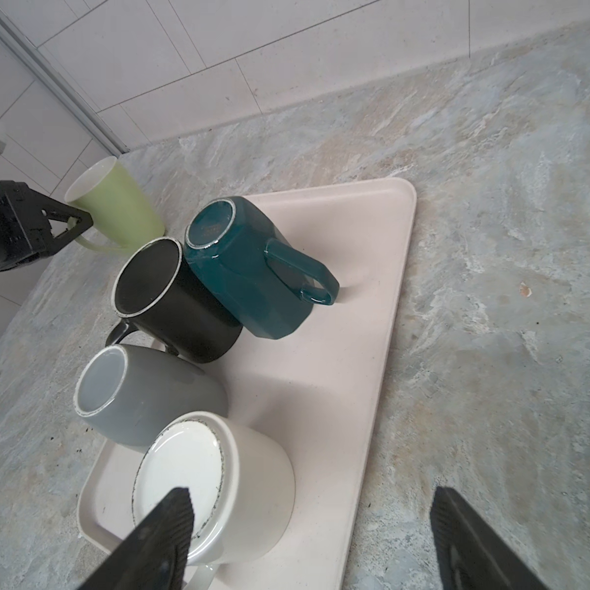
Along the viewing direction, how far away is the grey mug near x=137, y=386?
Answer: roughly 9.6in
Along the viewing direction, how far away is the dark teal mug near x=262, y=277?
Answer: roughly 10.6in
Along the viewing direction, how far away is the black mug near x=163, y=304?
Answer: roughly 11.0in
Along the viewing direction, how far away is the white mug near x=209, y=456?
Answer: roughly 8.1in
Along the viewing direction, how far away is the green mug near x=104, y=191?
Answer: roughly 16.7in
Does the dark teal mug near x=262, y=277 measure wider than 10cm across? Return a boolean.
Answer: false
